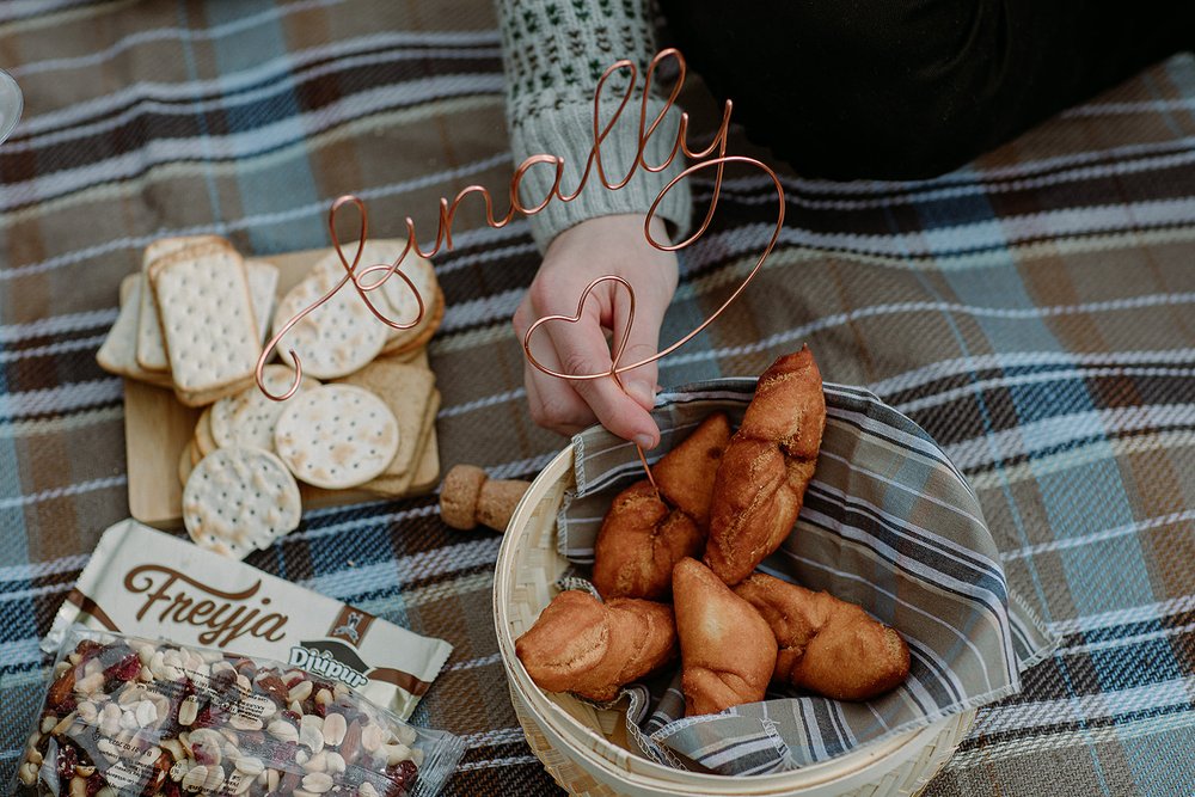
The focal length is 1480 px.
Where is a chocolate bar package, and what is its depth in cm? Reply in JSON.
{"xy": [243, 617], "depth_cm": 77.7}
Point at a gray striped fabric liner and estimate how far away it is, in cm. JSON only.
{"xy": [852, 555], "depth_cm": 68.0}
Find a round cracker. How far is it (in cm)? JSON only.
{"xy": [336, 436], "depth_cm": 81.7}
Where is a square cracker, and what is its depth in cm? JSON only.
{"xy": [206, 318], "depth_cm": 83.2}
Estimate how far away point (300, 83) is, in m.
0.995
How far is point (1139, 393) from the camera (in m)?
0.819
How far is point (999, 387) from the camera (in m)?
0.814
